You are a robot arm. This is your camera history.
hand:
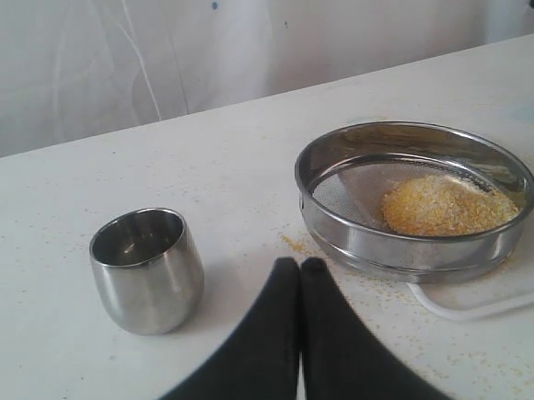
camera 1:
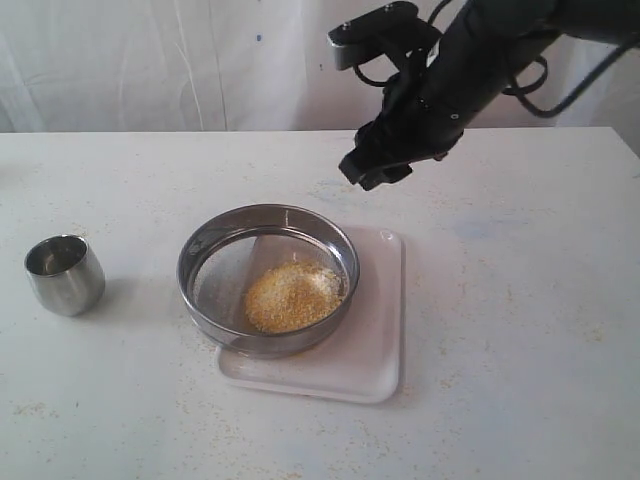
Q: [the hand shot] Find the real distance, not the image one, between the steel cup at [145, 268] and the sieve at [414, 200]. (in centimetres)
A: 26.5
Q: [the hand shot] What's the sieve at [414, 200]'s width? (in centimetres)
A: 18.0
